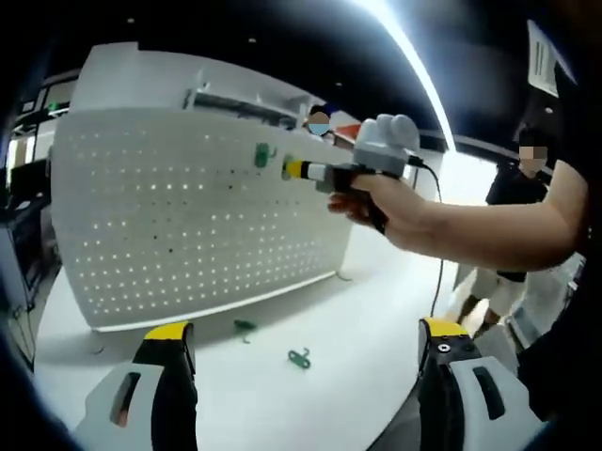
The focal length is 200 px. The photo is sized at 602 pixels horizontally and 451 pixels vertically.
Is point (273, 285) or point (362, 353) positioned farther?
point (273, 285)

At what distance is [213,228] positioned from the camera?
31.4 centimetres

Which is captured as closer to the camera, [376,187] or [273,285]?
[376,187]

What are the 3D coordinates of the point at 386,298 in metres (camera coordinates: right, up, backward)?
(0.239, -0.200, -0.527)

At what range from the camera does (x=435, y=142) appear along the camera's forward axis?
4105 millimetres

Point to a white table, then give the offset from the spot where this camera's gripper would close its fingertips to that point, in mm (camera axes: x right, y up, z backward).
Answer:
(357, 310), offset (137, -151, -335)

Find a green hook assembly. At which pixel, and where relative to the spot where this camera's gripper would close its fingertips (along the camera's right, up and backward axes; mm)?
(262,155), offset (-70, 182, -207)

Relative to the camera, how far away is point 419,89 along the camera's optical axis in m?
2.437

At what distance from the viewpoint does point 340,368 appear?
0.285 m

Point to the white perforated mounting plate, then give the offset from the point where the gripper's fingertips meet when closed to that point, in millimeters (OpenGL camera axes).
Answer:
(188, 216), offset (-180, 71, -153)

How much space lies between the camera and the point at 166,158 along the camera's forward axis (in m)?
0.224

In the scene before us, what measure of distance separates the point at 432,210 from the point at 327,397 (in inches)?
11.77

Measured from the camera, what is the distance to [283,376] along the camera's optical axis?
0.257 meters

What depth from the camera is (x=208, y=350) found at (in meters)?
0.269

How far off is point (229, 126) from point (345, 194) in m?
0.210

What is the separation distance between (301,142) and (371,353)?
44.5 centimetres

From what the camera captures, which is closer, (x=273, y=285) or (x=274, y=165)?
(x=274, y=165)

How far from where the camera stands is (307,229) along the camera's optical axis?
47.5cm

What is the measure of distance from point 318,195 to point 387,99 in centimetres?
390.2

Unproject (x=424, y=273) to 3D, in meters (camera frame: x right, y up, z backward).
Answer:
(0.513, -0.188, -0.728)
